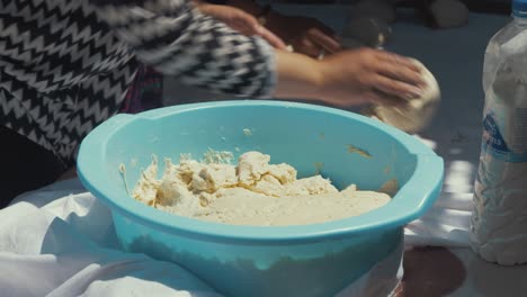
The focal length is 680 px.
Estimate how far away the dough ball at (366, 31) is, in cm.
188.1
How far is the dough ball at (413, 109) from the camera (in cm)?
83.7
